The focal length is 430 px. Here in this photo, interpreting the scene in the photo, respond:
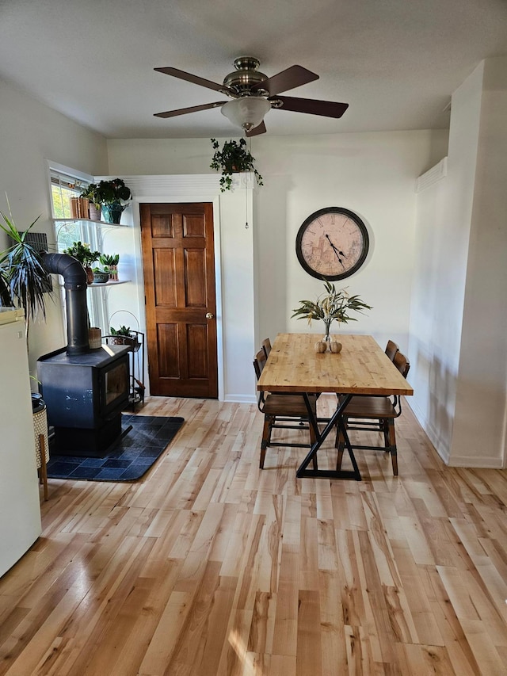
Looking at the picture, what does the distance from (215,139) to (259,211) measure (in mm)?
808

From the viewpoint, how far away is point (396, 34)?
230 centimetres

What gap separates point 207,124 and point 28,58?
5.37 ft

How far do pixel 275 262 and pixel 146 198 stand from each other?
146 centimetres

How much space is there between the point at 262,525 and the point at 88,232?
3.23 meters

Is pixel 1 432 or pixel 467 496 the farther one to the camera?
pixel 467 496

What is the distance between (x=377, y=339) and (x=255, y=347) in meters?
1.32

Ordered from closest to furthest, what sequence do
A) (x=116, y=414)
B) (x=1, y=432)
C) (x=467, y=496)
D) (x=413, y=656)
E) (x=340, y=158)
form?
(x=413, y=656) → (x=1, y=432) → (x=467, y=496) → (x=116, y=414) → (x=340, y=158)

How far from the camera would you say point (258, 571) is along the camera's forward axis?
209cm

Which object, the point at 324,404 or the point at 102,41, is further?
the point at 324,404

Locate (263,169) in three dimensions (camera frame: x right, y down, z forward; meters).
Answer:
(0.10, -1.73, 4.48)

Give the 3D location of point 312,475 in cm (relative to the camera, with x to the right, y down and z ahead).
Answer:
(40, 93, 296)

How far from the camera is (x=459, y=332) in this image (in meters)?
3.01

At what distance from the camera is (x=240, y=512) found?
2.58m

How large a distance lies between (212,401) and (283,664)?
9.84ft

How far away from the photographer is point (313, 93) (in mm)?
3188

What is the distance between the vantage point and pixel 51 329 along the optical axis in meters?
3.53

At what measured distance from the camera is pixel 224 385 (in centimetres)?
451

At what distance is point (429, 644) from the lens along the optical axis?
5.57 feet

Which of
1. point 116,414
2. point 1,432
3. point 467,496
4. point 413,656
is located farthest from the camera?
point 116,414

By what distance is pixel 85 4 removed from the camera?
6.57 feet

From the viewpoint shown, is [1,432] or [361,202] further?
[361,202]

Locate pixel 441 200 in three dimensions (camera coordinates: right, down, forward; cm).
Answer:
(151, -110, 350)
